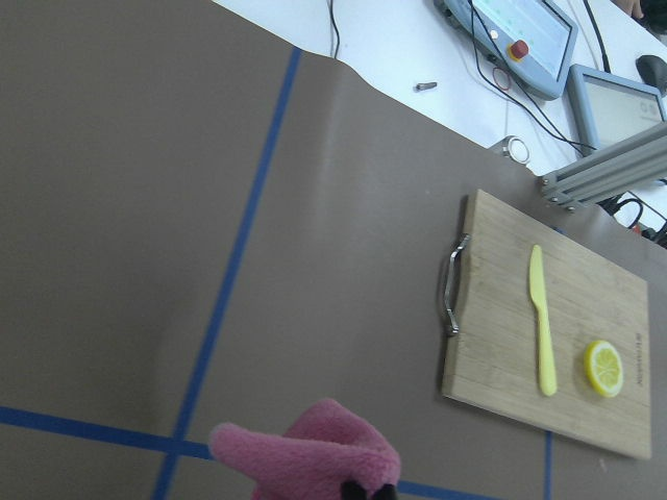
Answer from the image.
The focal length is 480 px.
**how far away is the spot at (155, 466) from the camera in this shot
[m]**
~0.346 metres

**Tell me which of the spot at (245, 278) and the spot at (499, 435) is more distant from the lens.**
the spot at (499, 435)

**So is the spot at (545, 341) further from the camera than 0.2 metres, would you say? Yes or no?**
yes

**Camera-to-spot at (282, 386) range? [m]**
~0.405 metres

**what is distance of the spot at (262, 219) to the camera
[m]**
~0.436 metres

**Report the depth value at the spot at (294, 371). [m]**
~0.413 metres

